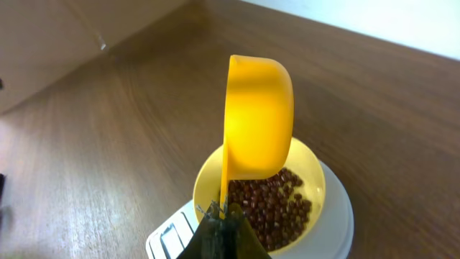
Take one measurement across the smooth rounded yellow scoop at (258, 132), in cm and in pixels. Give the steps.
Actual size: about 3.0 cm
Endpoints: (224, 130), (291, 134)
Apparent size = sqrt((291 - 224)^2 + (134 - 130)^2) = 67 px
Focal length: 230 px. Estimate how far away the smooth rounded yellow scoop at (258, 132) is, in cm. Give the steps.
Depth = focal length * actual size / apparent size = 230 * 3.0 / 67 = 10.3 cm
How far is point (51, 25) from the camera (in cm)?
69.2
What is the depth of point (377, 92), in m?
0.336
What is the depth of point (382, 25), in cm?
38.5
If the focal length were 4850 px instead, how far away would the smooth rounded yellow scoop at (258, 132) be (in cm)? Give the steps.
Depth = focal length * actual size / apparent size = 4850 * 3.0 / 67 = 217.2 cm
